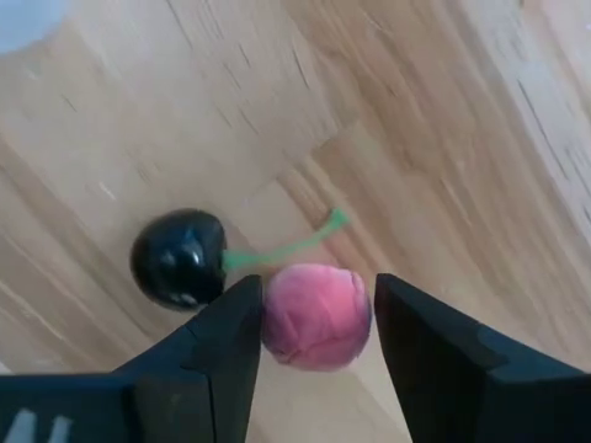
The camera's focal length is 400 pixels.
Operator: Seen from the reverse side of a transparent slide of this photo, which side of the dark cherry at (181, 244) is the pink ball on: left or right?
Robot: Left.
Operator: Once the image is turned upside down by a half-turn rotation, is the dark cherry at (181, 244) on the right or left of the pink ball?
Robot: Right.
